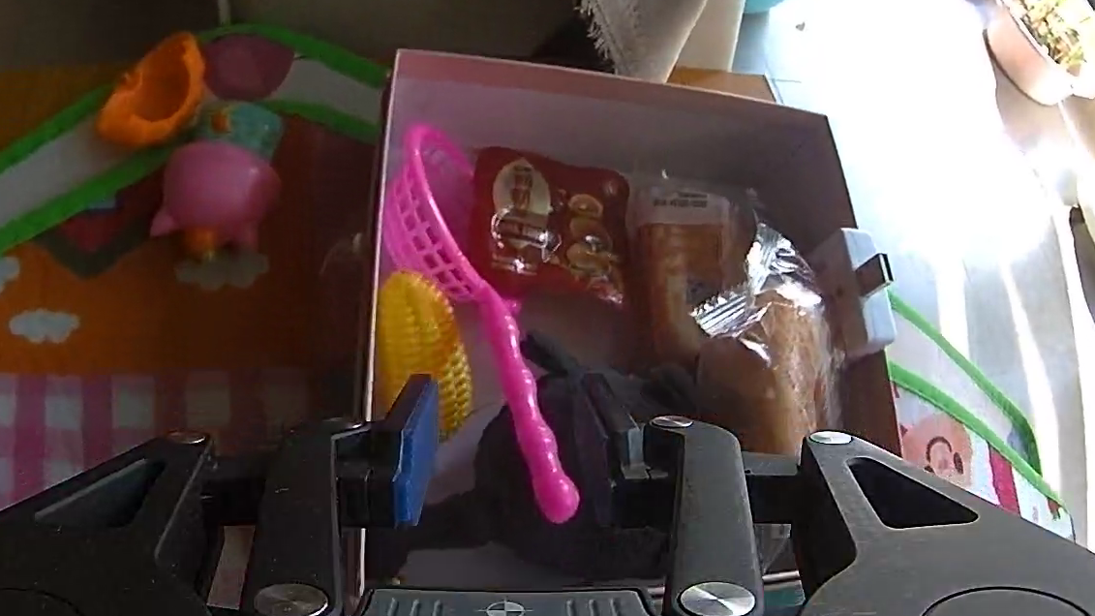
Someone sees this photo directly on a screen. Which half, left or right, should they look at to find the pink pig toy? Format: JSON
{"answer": "left"}
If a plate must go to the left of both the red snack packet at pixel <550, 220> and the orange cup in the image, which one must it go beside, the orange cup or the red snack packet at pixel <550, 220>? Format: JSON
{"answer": "the orange cup"}
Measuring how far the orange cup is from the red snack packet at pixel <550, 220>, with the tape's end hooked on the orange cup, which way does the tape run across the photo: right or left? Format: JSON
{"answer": "right"}
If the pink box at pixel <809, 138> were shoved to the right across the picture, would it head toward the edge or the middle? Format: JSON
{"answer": "the edge"}
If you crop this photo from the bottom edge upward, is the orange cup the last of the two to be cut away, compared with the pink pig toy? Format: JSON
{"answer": "yes"}
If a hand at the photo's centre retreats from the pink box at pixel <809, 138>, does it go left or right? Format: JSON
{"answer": "left"}
